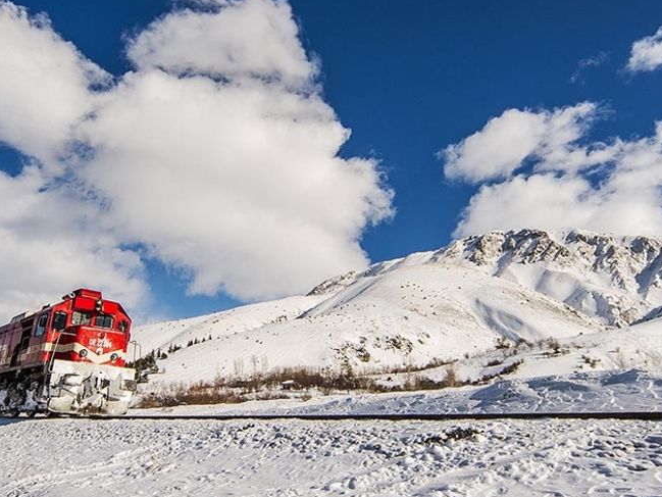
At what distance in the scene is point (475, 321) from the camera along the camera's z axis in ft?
262

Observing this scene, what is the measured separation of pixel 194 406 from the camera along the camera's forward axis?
24.9 metres

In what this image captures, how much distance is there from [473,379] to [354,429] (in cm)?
2408

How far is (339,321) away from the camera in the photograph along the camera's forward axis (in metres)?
66.1

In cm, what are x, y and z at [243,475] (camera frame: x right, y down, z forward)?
(-118, 304, 692)

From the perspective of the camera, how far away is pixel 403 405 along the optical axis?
618 inches

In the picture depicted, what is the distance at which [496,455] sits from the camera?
20.5 ft

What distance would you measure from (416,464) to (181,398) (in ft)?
85.6

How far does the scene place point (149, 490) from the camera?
6707mm

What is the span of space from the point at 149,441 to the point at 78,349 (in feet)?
29.7

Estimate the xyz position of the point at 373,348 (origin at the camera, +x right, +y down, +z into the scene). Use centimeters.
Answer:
(465, 1113, 5843)

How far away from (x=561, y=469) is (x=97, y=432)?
32.8 feet

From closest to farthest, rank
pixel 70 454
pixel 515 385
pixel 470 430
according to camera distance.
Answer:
1. pixel 470 430
2. pixel 70 454
3. pixel 515 385

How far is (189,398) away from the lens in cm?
2910

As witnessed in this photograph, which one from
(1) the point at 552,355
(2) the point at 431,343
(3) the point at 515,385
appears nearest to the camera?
(3) the point at 515,385

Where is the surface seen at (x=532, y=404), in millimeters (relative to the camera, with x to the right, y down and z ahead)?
(4884, 3810, 13146)

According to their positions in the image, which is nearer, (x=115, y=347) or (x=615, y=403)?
(x=615, y=403)

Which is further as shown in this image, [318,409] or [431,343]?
[431,343]

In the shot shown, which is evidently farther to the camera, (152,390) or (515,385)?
(152,390)

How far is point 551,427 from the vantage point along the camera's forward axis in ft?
24.4

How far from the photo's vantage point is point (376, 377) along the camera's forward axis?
116ft

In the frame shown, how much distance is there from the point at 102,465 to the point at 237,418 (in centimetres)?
370

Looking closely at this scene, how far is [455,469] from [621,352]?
30.8 m
